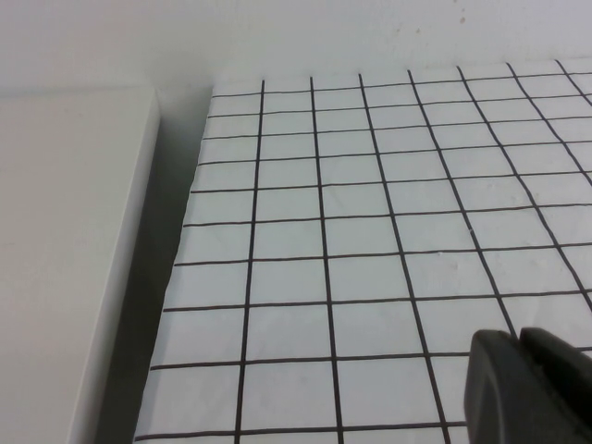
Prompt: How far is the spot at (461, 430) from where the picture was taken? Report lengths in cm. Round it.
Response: Roughly 30 centimetres

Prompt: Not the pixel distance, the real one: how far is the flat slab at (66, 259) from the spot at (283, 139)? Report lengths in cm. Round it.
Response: Roughly 23 centimetres

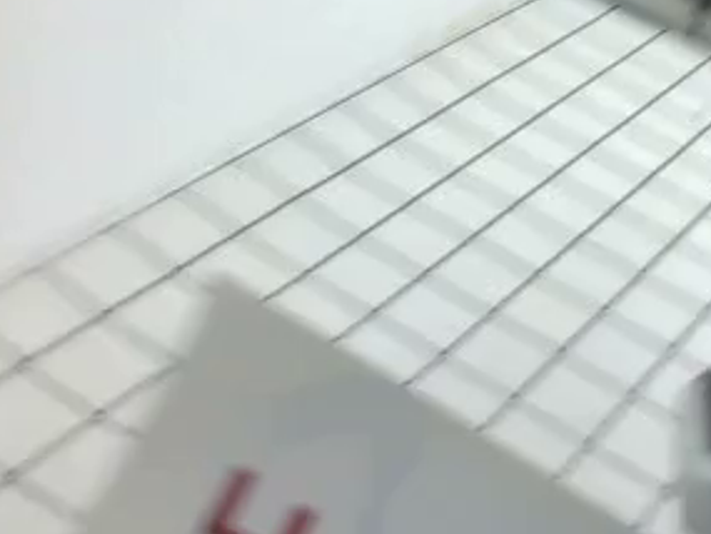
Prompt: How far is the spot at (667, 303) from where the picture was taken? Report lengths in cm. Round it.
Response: Roughly 83 centimetres

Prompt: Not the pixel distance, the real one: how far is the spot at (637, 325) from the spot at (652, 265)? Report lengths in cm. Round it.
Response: Roughly 6 centimetres

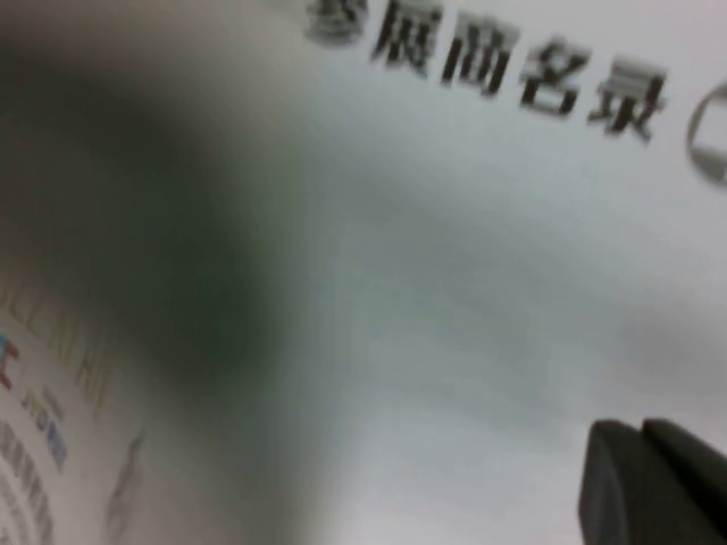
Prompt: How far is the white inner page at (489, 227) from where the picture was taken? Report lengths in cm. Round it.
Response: Roughly 15 centimetres

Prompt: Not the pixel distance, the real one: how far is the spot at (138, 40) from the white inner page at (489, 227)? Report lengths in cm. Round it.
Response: Roughly 10 centimetres

